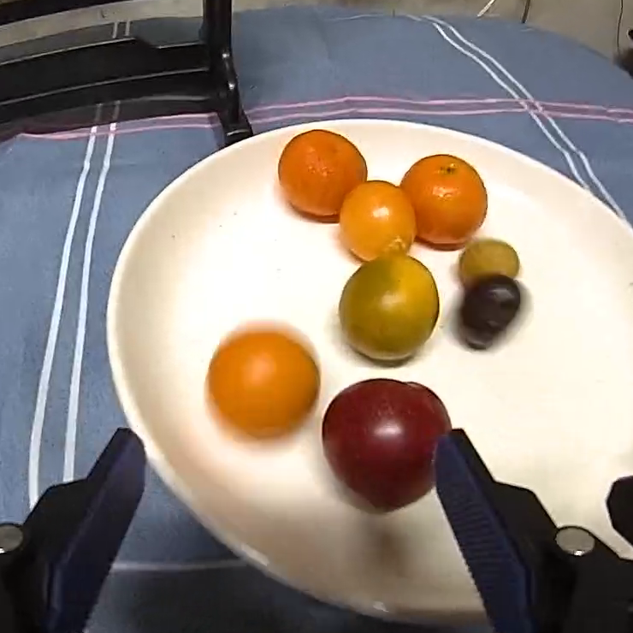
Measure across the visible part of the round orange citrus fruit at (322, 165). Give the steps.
Real size ≈ 4.2 cm
Opposite edges: (291, 205), (344, 138)
Size in pixels = sqrt((344 - 291)^2 + (205 - 138)^2) = 85 px
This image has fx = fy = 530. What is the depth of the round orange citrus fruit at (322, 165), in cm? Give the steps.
Depth = focal length * real size / size in pixels = 530 * 4.2 / 85 = 26.2 cm
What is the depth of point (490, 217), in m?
0.265
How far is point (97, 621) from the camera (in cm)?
13.7
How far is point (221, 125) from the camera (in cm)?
30.7
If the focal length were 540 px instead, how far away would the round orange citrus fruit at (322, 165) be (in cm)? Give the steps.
Depth = focal length * real size / size in pixels = 540 * 4.2 / 85 = 26.7 cm
